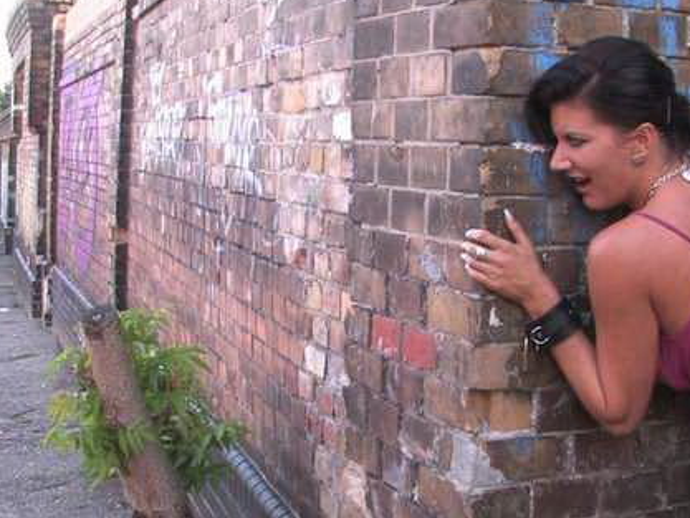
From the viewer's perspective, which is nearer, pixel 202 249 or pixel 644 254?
pixel 644 254

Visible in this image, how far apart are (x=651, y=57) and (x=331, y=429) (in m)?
1.86

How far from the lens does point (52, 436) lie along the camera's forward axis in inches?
144

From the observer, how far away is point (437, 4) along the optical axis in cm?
258

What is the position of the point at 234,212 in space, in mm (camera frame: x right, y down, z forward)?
(-488, -204, 5134)

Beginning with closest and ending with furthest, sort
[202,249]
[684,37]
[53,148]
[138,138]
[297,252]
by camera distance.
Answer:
[684,37]
[297,252]
[202,249]
[138,138]
[53,148]

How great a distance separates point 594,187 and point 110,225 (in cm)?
678

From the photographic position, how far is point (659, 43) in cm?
258

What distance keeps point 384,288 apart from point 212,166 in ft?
9.49

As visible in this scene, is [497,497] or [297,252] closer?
[497,497]

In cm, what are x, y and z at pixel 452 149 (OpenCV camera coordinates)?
(23, -24, 252)

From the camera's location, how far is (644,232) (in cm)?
220

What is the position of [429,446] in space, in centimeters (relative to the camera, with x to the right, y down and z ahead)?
(19, 43, 264)

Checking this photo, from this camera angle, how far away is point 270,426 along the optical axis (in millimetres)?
4650

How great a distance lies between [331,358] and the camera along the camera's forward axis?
3819 mm

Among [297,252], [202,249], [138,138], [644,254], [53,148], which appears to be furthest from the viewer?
[53,148]

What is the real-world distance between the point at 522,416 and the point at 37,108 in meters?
13.2

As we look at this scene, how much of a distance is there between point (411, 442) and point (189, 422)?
1307 millimetres

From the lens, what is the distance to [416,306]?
270 cm

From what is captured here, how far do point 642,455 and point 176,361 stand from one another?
5.67ft

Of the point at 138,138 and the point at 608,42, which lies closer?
the point at 608,42

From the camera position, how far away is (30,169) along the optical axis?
53.4 feet

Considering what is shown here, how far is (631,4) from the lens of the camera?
2.54 metres
